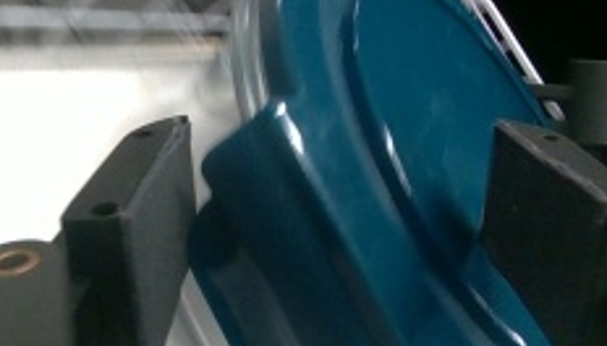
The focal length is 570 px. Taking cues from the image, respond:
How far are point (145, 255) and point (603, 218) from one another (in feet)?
0.209

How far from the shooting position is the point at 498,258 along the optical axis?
10.4cm

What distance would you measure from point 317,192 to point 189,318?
0.073 metres

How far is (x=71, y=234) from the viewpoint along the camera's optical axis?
75 millimetres

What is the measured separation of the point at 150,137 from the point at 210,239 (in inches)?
0.84

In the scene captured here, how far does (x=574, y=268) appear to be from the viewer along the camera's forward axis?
0.273 ft

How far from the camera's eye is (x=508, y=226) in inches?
3.98

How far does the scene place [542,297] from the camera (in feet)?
0.299

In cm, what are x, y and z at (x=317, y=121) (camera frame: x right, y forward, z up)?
(0.2, 8.5, 0.8)

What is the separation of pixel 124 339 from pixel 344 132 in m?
0.045

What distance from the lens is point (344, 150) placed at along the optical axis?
8.8 centimetres

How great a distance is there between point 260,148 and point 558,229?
47mm

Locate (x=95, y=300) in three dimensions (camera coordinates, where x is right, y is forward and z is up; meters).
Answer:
(-0.028, 0.076, -0.017)

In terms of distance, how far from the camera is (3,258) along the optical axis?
0.071 meters

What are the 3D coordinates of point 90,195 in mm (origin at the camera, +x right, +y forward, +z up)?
(-31, 81, -3)

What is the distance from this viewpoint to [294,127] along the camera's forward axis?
8.0cm

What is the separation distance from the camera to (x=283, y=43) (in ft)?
0.288
